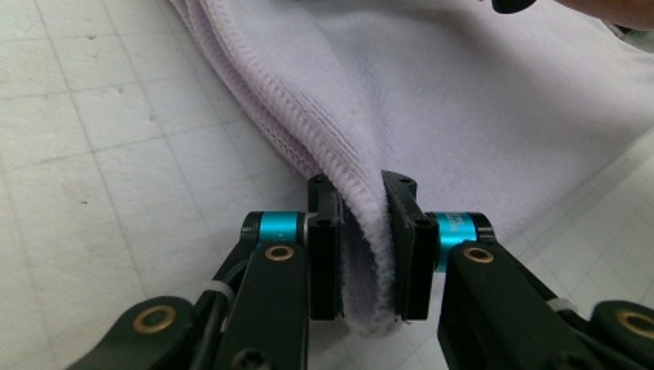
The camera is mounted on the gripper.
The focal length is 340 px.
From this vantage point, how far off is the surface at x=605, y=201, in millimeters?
186 mm.
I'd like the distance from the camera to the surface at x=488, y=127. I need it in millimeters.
175 mm.
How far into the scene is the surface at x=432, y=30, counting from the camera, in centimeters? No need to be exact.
21 cm.
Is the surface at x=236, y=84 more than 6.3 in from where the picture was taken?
No.
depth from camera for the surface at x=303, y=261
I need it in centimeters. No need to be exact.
7 cm.
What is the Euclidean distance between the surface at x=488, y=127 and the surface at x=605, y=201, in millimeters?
83 mm.
